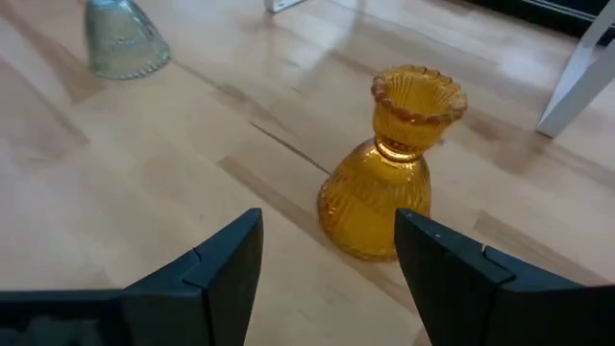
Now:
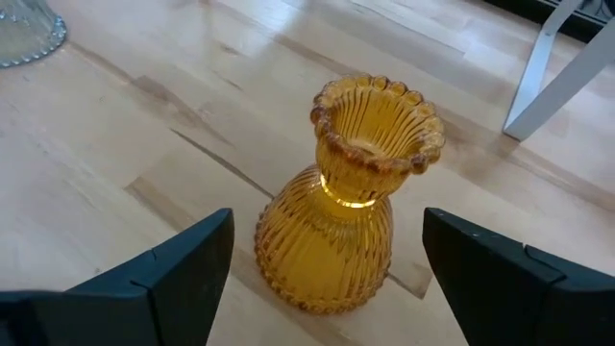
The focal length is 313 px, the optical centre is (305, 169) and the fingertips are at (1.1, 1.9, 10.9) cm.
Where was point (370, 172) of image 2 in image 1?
[412, 123]
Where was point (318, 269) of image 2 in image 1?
[369, 221]
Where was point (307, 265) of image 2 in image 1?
[360, 218]
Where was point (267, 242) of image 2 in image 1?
[328, 203]
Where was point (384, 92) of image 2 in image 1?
[423, 76]
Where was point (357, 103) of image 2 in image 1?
[404, 83]
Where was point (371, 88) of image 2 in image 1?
[413, 74]
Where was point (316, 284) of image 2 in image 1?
[368, 235]
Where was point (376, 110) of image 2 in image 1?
[417, 88]
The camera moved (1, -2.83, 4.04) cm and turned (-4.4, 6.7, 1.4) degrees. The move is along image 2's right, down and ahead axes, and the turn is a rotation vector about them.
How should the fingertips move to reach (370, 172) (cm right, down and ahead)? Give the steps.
Same point in image 1: (412, 123)
Lens distortion: small
Without the rotation = (412, 123) rotated by (4.4, -6.7, -1.4) degrees = (372, 98)
Shift in y = 98 − 172 = -74 px
Pixels from centre = 98 − 169 = -71 px
Depth = (focal length × move down − pixels from centre × move ahead) ÷ shift = (313 × (-2.83) − (-71) × 4.04) ÷ (-74) = (-885.79 − (-286.84)) ÷ (-74) = -598.95 ÷ (-74) = 8.1 cm
Right of the camera = (x − centre x) × depth ÷ focal length = (370 − 305) × 8.1 ÷ 313 = 1.7 cm
Down from the camera = (y − centre y) × depth ÷ focal length = (172 − 169) × 8.1 ÷ 313 = 0.1 cm
From the fingertips = (right, down, depth) − fingertips = (1.7, 0.1, 8.1) − (1.1, 1.9, 10.9) = (0.6, -1.8, -2.8) cm
Would the fingertips close on that exact spot? no
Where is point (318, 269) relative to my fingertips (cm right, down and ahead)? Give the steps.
Same point in image 1: (369, 221)
Lens distortion: small
Without the rotation = (369, 221) rotated by (4.4, -6.7, -1.4) degrees = (332, 195)
Shift in y = 195 − 269 = -74 px
Pixels from centre = 195 − 169 = 26 px
Depth = (focal length × move down − pixels from centre × move ahead) ÷ shift = (313 × (-2.83) − 26 × 4.04) ÷ (-74) = (-885.79 − 105.04) ÷ (-74) = -990.83 ÷ (-74) = 13.4 cm
Right of the camera = (x − centre x) × depth ÷ focal length = (318 − 305) × 13.4 ÷ 313 = 0.6 cm
Down from the camera = (y − centre y) × depth ÷ focal length = (269 − 169) × 13.4 ÷ 313 = 4.3 cm
From the fingertips = (right, down, depth) − fingertips = (0.6, 4.3, 13.4) − (1.1, 1.9, 10.9) = (-0.5, 2.4, 2.5) cm
Would the fingertips close on that exact spot? no
